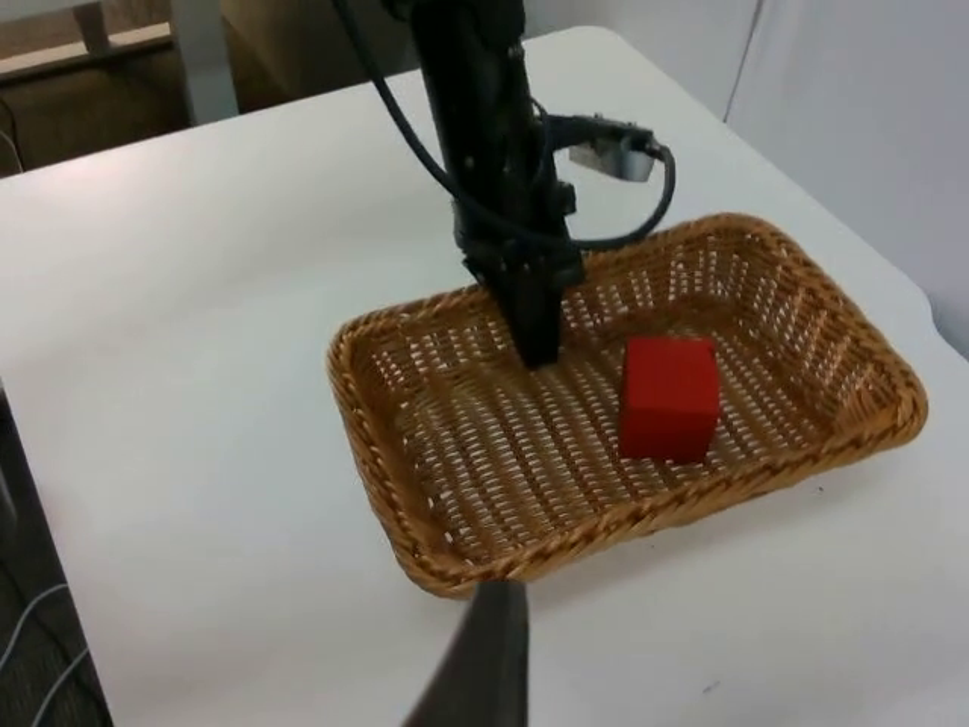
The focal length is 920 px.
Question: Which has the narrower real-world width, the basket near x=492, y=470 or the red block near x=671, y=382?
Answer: The red block

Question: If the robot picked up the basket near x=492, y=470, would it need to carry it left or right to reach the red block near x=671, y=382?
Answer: Right

